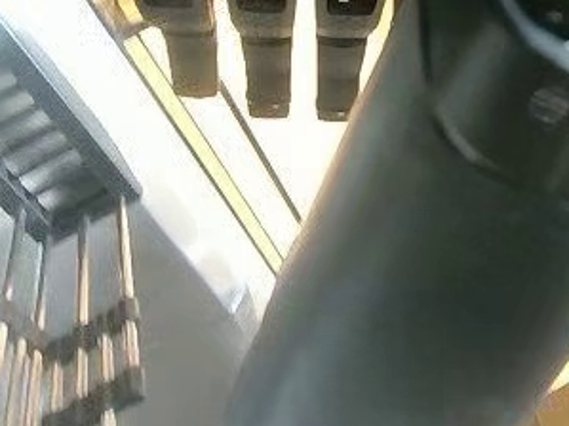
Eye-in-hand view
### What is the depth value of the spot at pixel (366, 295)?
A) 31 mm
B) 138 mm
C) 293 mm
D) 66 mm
D) 66 mm

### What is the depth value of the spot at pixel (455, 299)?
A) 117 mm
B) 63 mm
B) 63 mm

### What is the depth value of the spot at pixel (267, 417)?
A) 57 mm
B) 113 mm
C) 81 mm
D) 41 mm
C) 81 mm

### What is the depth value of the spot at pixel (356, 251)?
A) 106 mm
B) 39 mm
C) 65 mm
C) 65 mm

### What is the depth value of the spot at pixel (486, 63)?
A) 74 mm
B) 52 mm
B) 52 mm

